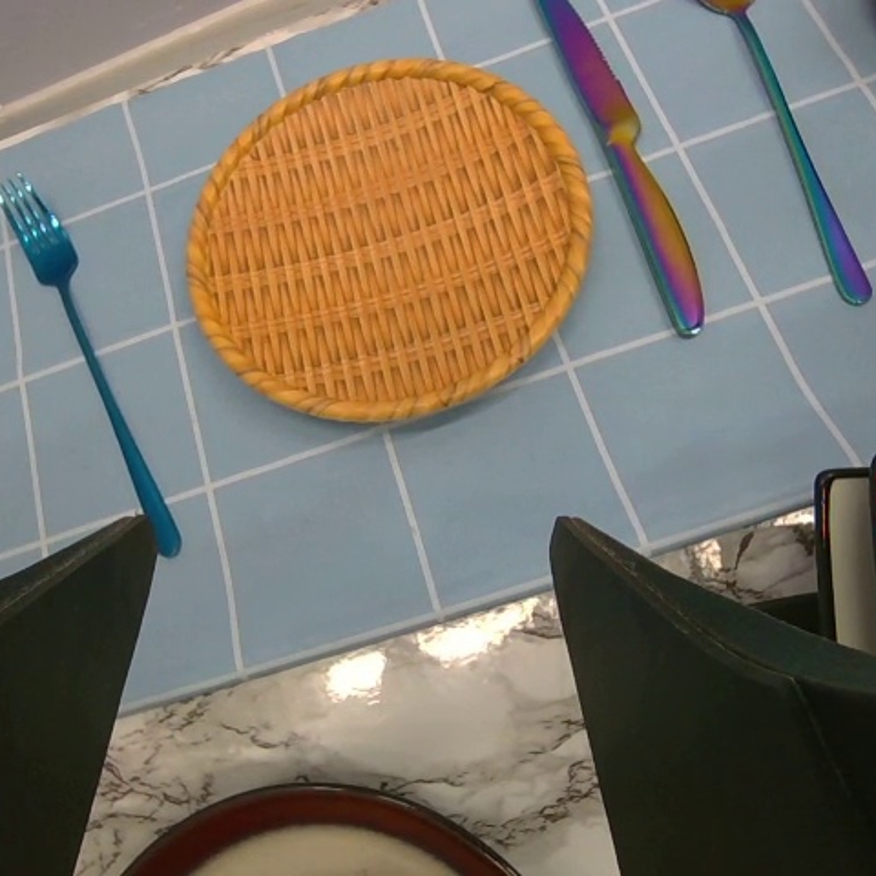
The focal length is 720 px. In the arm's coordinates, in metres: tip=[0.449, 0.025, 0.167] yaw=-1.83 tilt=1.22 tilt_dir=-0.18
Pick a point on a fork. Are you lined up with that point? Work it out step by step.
Fork: pixel (44, 241)
Where the gripper would land, going straight down: (436, 612)
Gap right in the image ~ -0.190 m
Gap up in the image ~ 0.183 m
Image right, in the arm's axes = (cos(yaw), sin(yaw)) = (cos(-1.83), sin(-1.83)) = (-0.256, -0.967)
Image up, in the arm's axes = (-sin(yaw), cos(yaw)) = (0.967, -0.256)
Move = gap right * image right + gap up * image up = -0.190 * (-0.256, -0.967) + 0.183 * (0.967, -0.256) = (0.226, 0.137) m
New position = tip + move = (0.449, 0.025) + (0.226, 0.137) = (0.675, 0.162) m
Distance to move = sqrt(0.226**2 + 0.137**2) = 0.264 m
Lined up (within 0.02 m)? 0.264 >= 0.02, so no
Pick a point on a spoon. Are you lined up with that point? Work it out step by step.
Spoon: pixel (847, 272)
Where the gripper would land, going straight down: (436, 612)
Gap right in the image ~ 0.172 m
Gap up in the image ~ 0.131 m
Image right, in the arm's axes = (cos(yaw), sin(yaw)) = (cos(-1.83), sin(-1.83)) = (-0.256, -0.967)
Image up, in the arm's axes = (-sin(yaw), cos(yaw)) = (0.967, -0.256)
Move = gap right * image right + gap up * image up = 0.172 * (-0.256, -0.967) + 0.131 * (0.967, -0.256) = (0.083, -0.200) m
New position = tip + move = (0.449, 0.025) + (0.083, -0.200) = (0.532, -0.175) m
Distance to move = sqrt(0.083**2 + (-0.200)**2) = 0.217 m
Lined up (within 0.02 m)? 0.217 >= 0.02, so no
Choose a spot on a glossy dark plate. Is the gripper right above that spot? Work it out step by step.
Glossy dark plate: pixel (212, 831)
Where the gripper would land, going straight down: (436, 612)
Gap right in the image ~ -0.082 m
Gap up in the image ~ -0.078 m
Image right, in the arm's axes = (cos(yaw), sin(yaw)) = (cos(-1.83), sin(-1.83)) = (-0.256, -0.967)
Image up, in the arm's axes = (-sin(yaw), cos(yaw)) = (0.967, -0.256)
Move = gap right * image right + gap up * image up = -0.082 * (-0.256, -0.967) + (-0.078) * (0.967, -0.256) = (-0.054, 0.099) m
New position = tip + move = (0.449, 0.025) + (-0.054, 0.099) = (0.395, 0.124) m
Distance to move = sqrt((-0.054)**2 + 0.099**2) = 0.113 m
Lined up (within 0.02 m)? 0.113 >= 0.02, so no
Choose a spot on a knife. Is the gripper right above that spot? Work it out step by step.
Knife: pixel (601, 92)
Where the gripper would land, going straight down: (436, 612)
Gap right in the image ~ 0.085 m
Gap up in the image ~ 0.234 m
Image right, in the arm's axes = (cos(yaw), sin(yaw)) = (cos(-1.83), sin(-1.83)) = (-0.256, -0.967)
Image up, in the arm's axes = (-sin(yaw), cos(yaw)) = (0.967, -0.256)
Move = gap right * image right + gap up * image up = 0.085 * (-0.256, -0.967) + 0.234 * (0.967, -0.256) = (0.205, -0.142) m
New position = tip + move = (0.449, 0.025) + (0.205, -0.142) = (0.654, -0.117) m
Distance to move = sqrt(0.205**2 + (-0.142)**2) = 0.249 m
Lined up (within 0.02 m)? 0.249 >= 0.02, so no
